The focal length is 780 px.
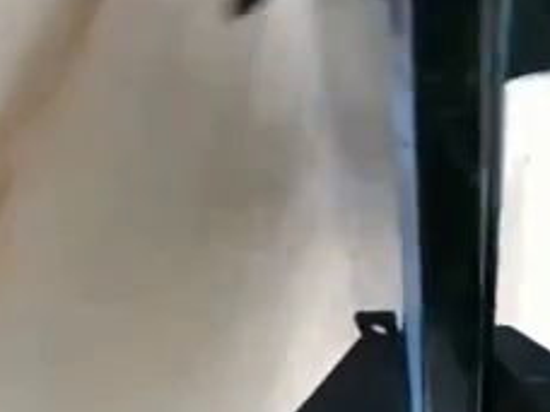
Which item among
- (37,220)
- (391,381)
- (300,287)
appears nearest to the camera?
(391,381)

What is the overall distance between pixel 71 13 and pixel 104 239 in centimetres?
5.9

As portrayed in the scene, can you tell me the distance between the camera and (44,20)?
200 millimetres

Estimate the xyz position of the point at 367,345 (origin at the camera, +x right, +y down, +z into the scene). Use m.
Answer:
(0.012, 0.017, 0.097)

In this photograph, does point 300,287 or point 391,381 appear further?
point 300,287

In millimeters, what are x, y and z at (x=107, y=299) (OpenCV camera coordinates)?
(-38, 22, 185)

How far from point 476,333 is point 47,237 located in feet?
0.400

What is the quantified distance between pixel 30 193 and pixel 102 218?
18 millimetres

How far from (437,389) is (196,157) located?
140 millimetres

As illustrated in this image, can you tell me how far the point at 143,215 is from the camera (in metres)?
0.199

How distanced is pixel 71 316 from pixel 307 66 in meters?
0.121

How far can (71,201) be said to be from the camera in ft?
0.616

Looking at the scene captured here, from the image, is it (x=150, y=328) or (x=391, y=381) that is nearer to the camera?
(x=391, y=381)

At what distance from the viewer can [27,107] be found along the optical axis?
18.9cm

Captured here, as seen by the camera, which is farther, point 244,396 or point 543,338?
point 543,338

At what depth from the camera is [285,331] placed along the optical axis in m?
0.217

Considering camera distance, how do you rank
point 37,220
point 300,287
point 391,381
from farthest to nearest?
point 300,287 > point 37,220 > point 391,381

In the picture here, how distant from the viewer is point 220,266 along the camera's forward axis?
210 millimetres

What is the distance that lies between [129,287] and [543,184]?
222 millimetres

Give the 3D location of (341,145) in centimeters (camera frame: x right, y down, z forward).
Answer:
(2.2, -2.0, 26.0)

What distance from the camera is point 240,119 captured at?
23.3 centimetres

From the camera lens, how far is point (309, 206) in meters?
0.241

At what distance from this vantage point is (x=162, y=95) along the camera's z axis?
21.6 cm
